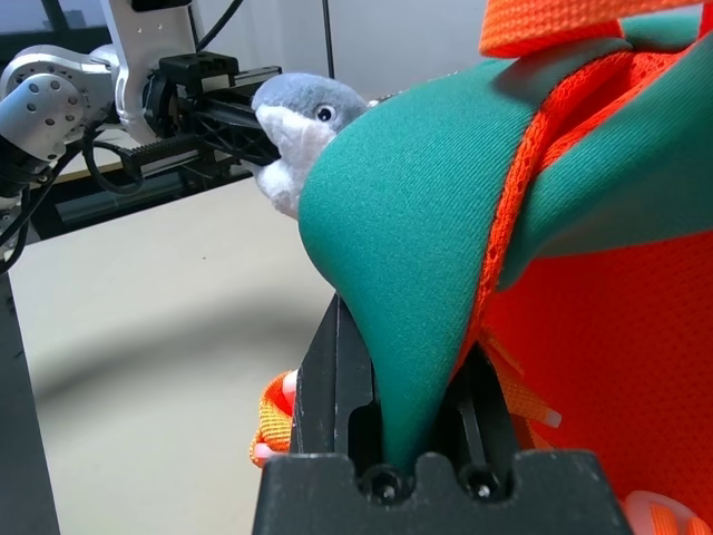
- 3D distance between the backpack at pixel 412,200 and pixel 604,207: 0.034m.
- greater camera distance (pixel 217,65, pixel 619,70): Pixel 217,65.
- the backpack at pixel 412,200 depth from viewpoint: 0.081m.
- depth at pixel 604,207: 0.077m.
